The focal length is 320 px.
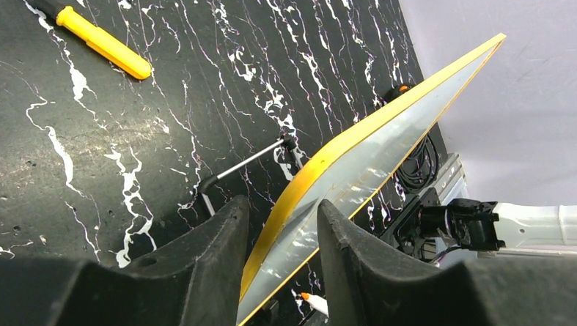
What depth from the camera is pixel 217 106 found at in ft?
1.208

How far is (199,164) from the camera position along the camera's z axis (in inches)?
13.50

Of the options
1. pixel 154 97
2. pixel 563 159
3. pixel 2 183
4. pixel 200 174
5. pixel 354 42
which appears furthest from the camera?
pixel 563 159

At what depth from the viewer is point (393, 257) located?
77 millimetres

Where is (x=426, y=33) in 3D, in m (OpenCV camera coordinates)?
(0.336, -0.316, 0.768)

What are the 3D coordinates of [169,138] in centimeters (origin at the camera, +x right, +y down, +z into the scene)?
(-12.2, -2.6, 32.4)

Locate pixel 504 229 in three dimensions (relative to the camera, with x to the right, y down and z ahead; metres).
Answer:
(0.344, 0.106, 0.500)

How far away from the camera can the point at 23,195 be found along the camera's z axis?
0.779 ft

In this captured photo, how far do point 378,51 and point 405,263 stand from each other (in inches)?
25.28

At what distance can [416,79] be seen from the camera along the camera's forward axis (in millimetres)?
745

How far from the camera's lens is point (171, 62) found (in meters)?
0.337

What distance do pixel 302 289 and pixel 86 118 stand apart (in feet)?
1.033

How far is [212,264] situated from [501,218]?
558 millimetres

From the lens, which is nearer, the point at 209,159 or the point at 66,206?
the point at 66,206

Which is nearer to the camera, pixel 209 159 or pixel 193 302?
pixel 193 302

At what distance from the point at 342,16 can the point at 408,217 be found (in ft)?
1.293

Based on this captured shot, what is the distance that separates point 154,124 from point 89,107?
2.28 inches

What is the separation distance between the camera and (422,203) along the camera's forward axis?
0.645m

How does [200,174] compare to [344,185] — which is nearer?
[344,185]

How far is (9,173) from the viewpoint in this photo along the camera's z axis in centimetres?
23.4

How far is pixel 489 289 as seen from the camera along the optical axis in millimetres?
32

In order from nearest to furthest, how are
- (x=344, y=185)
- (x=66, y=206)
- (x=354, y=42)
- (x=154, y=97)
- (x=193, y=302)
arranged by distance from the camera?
(x=193, y=302) → (x=344, y=185) → (x=66, y=206) → (x=154, y=97) → (x=354, y=42)

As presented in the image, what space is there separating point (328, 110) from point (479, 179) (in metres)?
0.551
